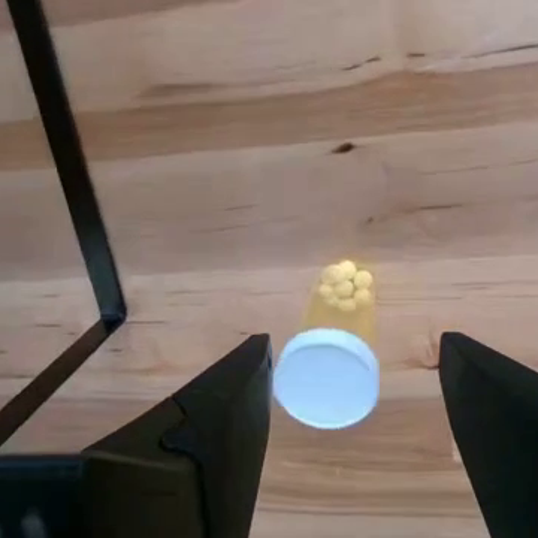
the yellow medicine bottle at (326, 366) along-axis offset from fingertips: 7 mm
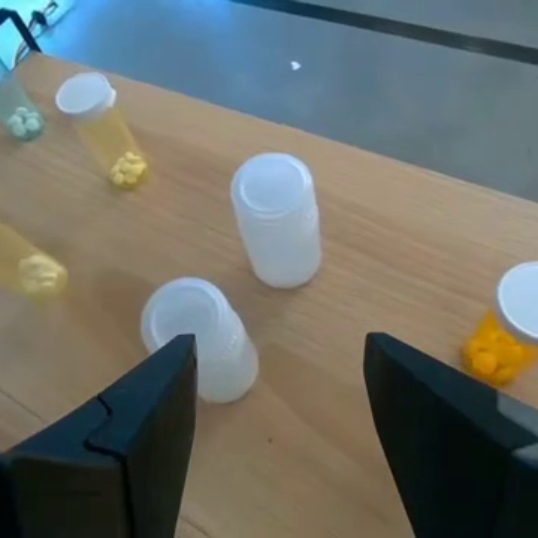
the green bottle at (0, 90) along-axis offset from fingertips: 201 mm
